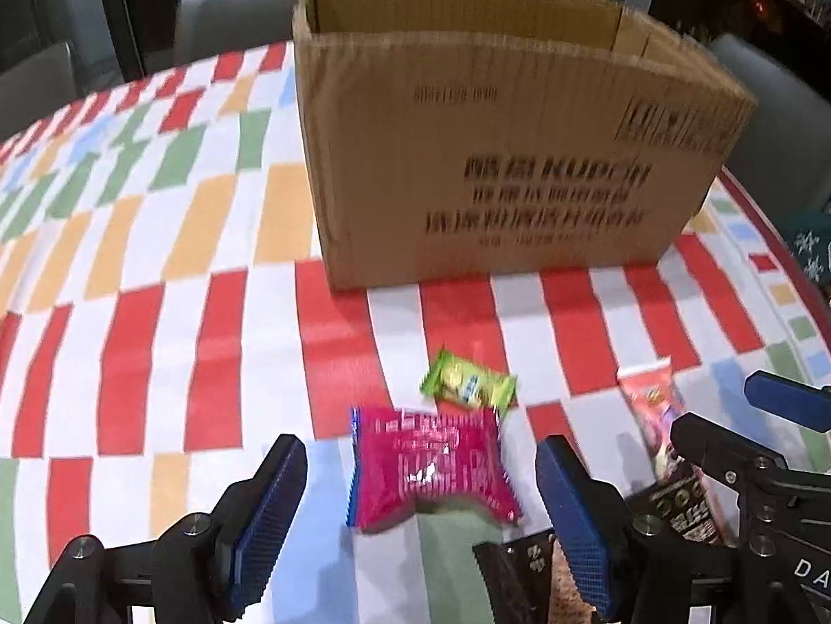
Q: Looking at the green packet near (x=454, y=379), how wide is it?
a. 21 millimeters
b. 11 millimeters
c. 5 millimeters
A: a.
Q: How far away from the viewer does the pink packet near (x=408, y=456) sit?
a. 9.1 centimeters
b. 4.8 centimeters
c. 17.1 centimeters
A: c.
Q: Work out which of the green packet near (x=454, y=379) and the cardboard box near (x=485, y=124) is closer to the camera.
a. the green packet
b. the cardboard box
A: b.
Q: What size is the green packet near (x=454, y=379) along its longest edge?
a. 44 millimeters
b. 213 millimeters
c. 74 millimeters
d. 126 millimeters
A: a.
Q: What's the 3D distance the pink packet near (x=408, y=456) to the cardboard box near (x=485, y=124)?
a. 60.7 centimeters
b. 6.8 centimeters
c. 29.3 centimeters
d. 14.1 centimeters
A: d.
